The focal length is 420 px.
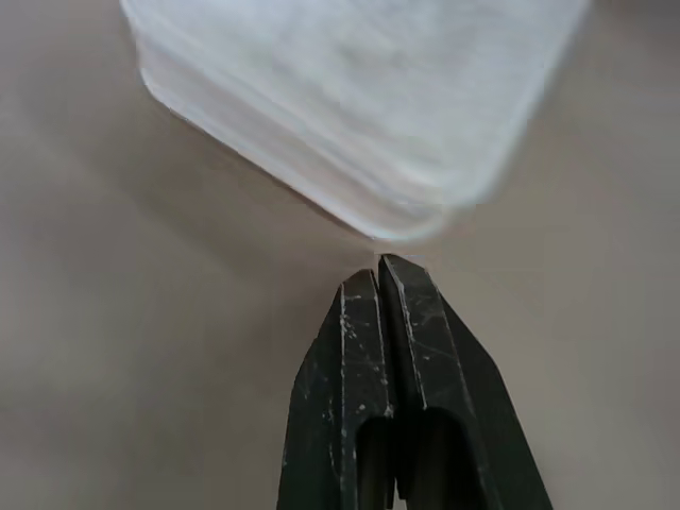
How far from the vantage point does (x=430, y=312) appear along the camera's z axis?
70 mm

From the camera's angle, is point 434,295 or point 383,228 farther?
point 383,228

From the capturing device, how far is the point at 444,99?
0.122 metres

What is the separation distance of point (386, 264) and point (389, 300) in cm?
1.2

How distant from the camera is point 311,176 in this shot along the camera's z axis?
0.112 meters

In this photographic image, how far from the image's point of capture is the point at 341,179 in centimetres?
11.2

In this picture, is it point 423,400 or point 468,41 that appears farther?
point 468,41

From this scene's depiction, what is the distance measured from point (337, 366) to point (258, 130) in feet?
0.243

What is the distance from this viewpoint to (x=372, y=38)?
0.405 feet

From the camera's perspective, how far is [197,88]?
4.40 inches

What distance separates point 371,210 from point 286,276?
2.9 centimetres

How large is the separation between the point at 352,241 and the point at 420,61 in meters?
0.061

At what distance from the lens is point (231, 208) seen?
0.351 feet

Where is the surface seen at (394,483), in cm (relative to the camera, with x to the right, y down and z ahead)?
(0.8, 3.5, 6.3)

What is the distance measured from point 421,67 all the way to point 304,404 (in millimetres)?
105

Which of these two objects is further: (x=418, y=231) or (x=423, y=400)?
(x=418, y=231)

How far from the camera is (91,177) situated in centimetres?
10.3

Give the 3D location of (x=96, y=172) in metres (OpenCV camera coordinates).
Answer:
(-0.061, -0.021, 0.104)

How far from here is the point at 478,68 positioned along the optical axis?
129 millimetres

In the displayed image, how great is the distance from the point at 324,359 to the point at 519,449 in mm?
29

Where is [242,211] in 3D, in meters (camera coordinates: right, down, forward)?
(-0.025, -0.011, 0.107)
